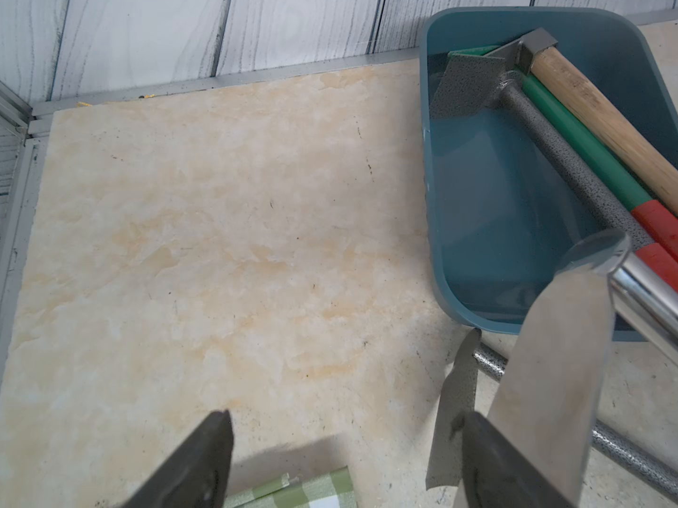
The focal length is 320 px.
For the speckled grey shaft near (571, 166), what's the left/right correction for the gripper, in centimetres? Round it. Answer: Approximately 22cm right.
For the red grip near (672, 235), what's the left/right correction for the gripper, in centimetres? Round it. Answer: Approximately 26cm right.
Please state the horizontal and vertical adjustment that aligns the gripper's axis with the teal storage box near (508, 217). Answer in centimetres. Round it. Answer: It's 19cm right and 5cm down.
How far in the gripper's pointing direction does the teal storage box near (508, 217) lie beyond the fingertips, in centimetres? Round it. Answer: Something like 26cm.
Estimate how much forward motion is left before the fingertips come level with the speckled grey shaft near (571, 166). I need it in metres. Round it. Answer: Estimated 0.23m.
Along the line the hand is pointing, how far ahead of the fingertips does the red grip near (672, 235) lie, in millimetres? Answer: 159mm forward.
